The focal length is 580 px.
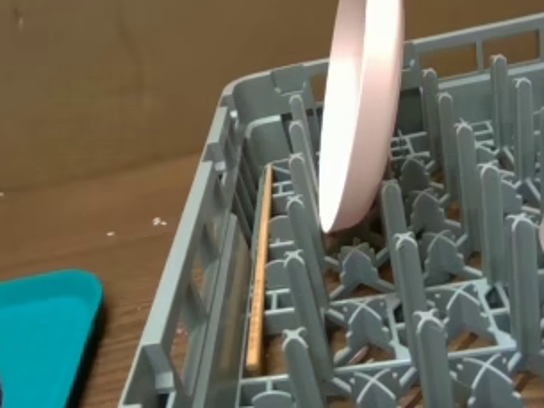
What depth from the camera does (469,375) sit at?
0.939 ft

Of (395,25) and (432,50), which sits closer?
(395,25)

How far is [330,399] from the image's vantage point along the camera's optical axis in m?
0.309

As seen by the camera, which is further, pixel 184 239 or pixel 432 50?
pixel 432 50

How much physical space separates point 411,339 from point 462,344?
0.166 feet

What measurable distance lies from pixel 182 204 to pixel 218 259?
0.711ft

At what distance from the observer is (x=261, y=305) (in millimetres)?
362

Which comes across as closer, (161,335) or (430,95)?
(161,335)

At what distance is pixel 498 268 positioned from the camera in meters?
0.331

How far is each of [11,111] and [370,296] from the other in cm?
46.3

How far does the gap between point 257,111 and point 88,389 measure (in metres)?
0.266

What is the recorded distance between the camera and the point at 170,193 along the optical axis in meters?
0.572

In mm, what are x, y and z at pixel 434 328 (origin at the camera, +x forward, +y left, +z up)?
(221, -61, -46)

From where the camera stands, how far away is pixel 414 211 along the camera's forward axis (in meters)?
0.401

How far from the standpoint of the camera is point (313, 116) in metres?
0.520

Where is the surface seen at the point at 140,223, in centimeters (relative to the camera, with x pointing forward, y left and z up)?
(53.7, 12.2, -1.7)

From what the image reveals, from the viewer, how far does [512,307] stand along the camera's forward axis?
28.8cm

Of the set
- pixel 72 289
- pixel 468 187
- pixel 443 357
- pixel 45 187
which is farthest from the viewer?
pixel 45 187

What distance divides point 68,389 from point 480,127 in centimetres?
38.3

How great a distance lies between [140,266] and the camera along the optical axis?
474mm

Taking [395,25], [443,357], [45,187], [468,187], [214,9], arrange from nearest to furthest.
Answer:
[443,357] → [395,25] → [468,187] → [214,9] → [45,187]

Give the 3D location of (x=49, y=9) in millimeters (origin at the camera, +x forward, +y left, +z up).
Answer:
(563, 223, 195)
